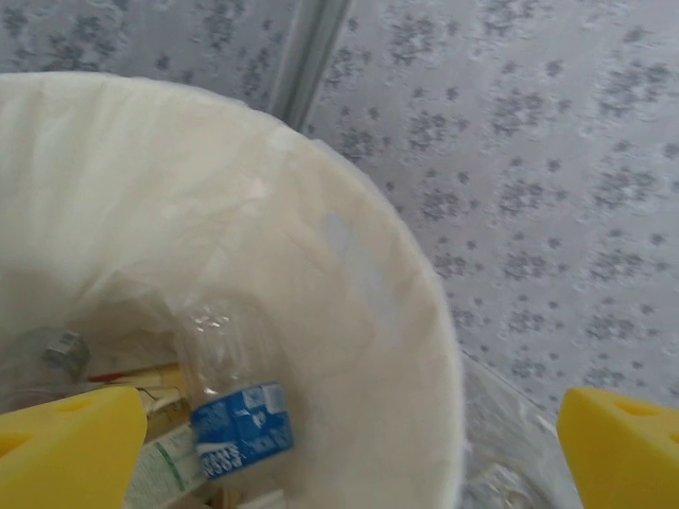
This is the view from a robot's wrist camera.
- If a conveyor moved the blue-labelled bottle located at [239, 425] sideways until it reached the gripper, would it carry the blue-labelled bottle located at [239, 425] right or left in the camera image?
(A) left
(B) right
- B
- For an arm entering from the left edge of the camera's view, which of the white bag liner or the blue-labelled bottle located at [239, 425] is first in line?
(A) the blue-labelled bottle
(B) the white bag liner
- A
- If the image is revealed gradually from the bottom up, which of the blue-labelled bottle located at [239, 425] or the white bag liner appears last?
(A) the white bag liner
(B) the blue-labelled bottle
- A
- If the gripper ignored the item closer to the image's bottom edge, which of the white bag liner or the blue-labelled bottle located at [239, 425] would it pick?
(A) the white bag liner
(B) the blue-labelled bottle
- A
